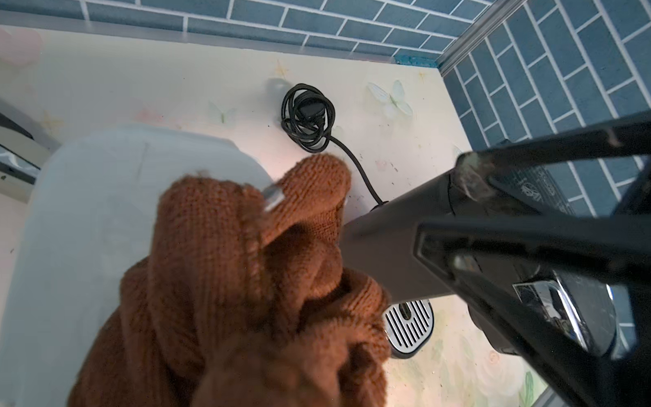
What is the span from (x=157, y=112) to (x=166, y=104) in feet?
0.054

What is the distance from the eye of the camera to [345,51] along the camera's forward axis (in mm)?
604

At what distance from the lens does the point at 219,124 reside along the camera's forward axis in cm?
38.6

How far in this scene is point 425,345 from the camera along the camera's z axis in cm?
44.2

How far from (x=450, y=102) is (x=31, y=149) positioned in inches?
30.40

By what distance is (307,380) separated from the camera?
5.8 cm

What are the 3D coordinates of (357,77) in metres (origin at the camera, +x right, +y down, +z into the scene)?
(0.059, -0.230, 0.572)

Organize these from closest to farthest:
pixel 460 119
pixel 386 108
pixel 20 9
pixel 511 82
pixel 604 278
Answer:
pixel 604 278
pixel 20 9
pixel 386 108
pixel 511 82
pixel 460 119

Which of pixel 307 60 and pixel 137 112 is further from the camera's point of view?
pixel 307 60

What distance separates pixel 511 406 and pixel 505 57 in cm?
67.3

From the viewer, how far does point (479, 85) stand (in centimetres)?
72.8

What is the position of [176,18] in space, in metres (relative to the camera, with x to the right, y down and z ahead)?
(-0.216, -0.246, 0.401)

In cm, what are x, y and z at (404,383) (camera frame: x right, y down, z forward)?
(11.6, 25.1, 39.9)

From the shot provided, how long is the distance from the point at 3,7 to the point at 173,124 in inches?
7.87

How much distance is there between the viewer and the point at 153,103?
350mm

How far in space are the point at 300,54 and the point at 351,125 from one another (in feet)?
0.502

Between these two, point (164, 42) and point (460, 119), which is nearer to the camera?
point (164, 42)

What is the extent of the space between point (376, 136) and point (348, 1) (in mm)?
214

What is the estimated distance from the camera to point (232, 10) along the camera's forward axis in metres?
0.430

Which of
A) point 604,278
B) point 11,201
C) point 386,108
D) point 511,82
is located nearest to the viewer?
point 604,278

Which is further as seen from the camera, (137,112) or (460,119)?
(460,119)

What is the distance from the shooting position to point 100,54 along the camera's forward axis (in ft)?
1.105

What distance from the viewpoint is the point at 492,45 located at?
69.5 cm
